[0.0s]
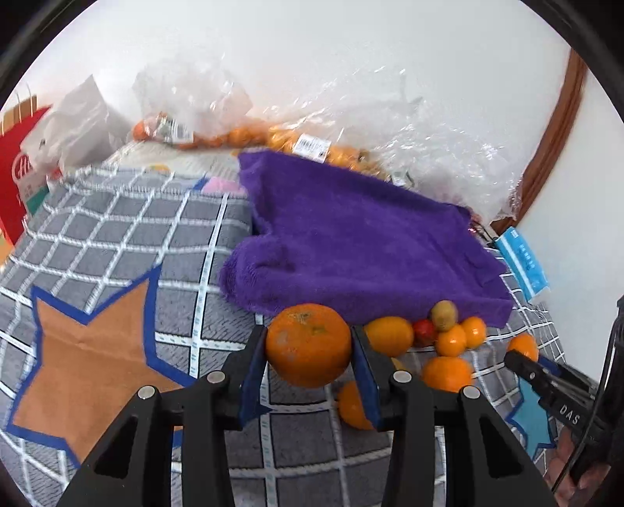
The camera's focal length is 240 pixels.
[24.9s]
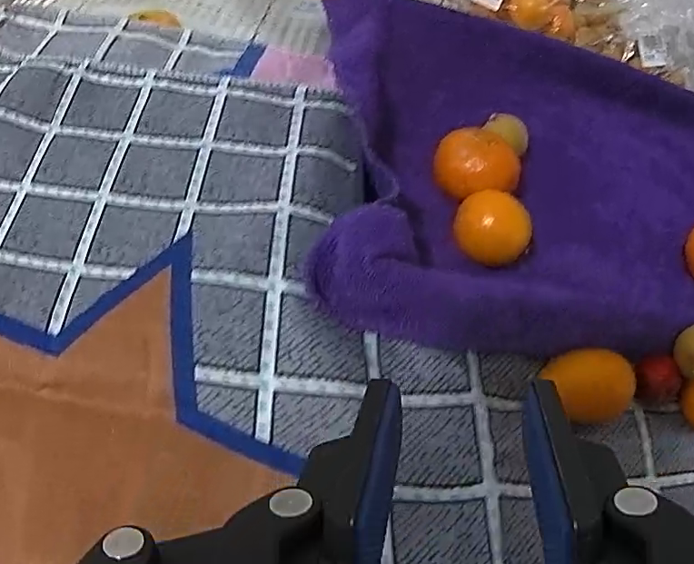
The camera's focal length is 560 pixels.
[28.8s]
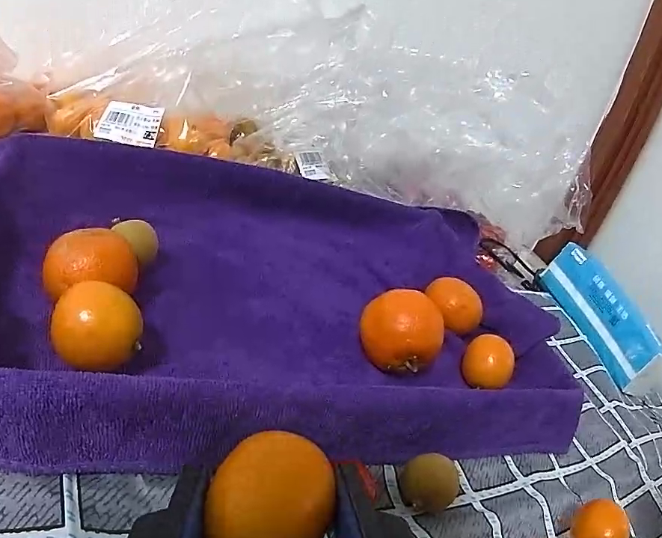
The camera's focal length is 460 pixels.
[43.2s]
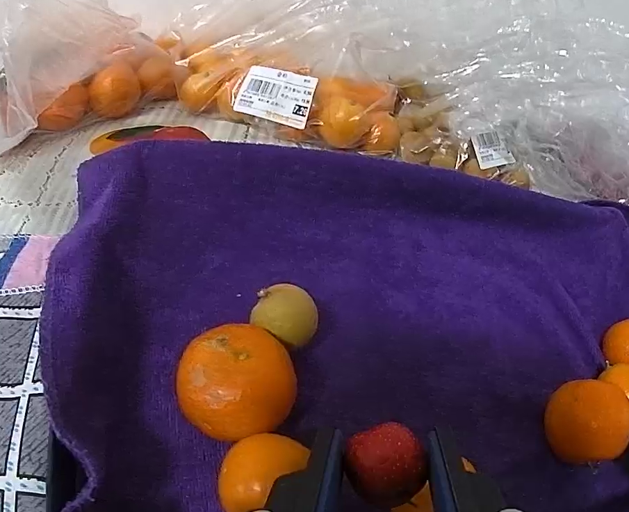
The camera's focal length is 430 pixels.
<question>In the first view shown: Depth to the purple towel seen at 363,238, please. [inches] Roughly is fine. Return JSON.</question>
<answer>{"answer_in": 10}</answer>
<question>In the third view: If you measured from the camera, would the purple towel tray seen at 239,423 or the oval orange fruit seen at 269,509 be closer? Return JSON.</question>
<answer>{"answer": "oval orange fruit"}</answer>
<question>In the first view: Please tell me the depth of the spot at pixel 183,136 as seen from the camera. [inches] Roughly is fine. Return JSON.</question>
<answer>{"answer_in": 11}</answer>
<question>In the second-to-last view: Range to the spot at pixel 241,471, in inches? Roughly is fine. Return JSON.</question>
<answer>{"answer_in": 4}</answer>
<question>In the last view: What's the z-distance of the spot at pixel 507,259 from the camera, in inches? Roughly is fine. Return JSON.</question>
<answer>{"answer_in": 10}</answer>
